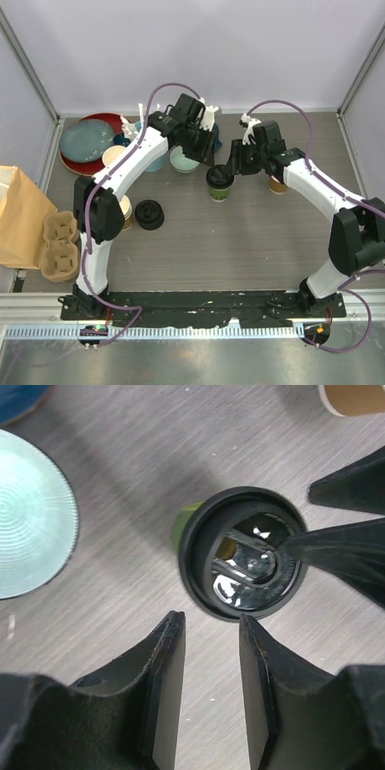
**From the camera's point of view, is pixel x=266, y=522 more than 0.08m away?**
yep

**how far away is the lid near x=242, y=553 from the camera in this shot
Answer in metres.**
0.196m

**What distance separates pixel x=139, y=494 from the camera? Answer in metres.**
0.291m

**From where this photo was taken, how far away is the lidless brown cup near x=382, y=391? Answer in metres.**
0.231m

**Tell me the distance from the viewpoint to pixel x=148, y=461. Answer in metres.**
0.286m

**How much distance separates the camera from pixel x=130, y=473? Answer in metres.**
0.285m

